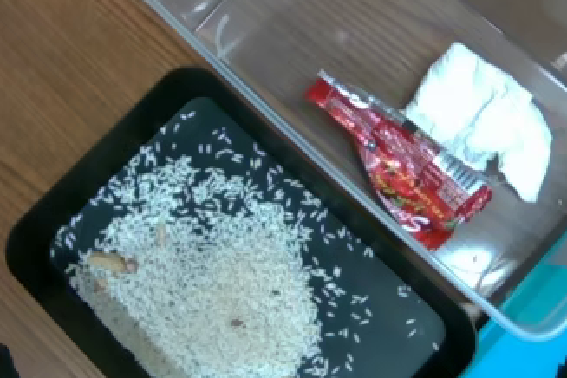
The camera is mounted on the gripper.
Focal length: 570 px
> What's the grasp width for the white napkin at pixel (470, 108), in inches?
2.5 inches.
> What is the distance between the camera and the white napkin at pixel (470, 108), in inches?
14.6 inches.
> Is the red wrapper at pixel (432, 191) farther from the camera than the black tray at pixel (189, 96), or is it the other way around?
The black tray.
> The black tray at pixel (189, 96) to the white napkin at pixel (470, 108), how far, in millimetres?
200 millimetres.
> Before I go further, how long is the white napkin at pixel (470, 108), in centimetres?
9.8 centimetres.
